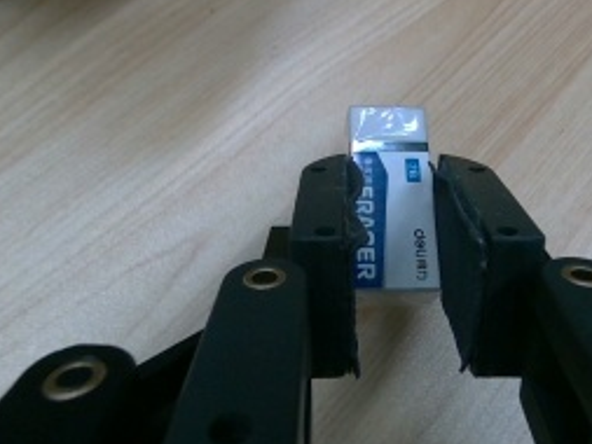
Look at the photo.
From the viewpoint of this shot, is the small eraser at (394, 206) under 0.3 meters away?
yep
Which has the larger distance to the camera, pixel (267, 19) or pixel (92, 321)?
It would be pixel (267, 19).
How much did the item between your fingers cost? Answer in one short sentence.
I can't tell its price from a photo.
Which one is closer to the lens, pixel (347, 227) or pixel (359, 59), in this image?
Looks like pixel (347, 227).
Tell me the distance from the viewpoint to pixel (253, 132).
0.138 meters from the camera.
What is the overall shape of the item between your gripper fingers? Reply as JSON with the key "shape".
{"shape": "rectangular block"}
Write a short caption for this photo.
Robot gripper around a wrapped eraser
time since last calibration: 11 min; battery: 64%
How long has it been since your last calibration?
11 minutes
